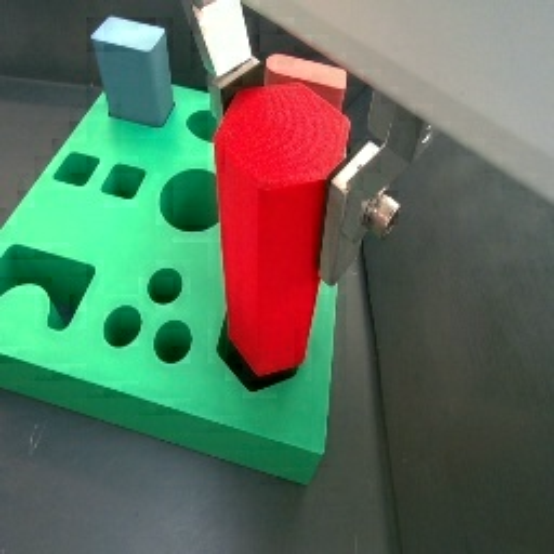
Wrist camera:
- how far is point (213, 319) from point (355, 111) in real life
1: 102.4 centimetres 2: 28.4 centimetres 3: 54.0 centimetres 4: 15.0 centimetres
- 2: 28.4 centimetres
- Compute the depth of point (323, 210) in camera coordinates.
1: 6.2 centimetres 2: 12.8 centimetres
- 2: 12.8 centimetres
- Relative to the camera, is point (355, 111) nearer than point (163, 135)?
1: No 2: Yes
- 1: No
